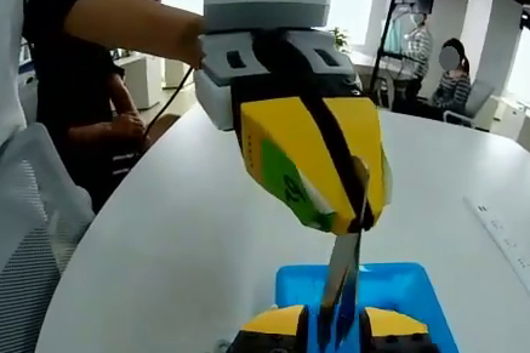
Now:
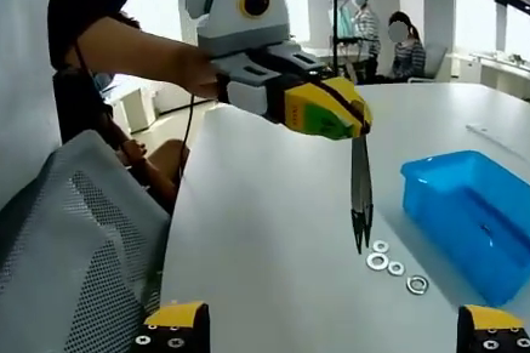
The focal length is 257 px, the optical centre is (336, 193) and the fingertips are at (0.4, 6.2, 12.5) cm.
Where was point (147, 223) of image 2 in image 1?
[72, 220]
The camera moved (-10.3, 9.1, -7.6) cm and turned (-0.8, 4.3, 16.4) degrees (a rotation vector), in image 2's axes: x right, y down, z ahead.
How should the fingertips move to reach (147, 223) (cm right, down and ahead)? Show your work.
In image 1: (72, 220)
Lens distortion: too large to triangulate
Estimated depth ≈ 24.3 cm
Right of the camera ≈ -22.4 cm
Down from the camera ≈ 3.6 cm
Offset = (right, down, depth) − fingertips = (-22.4, 3.6, 24.3) − (0.4, 6.2, 12.5) = (-22.8, -2.6, 11.8) cm
Would closing now pinch that exact spot? no
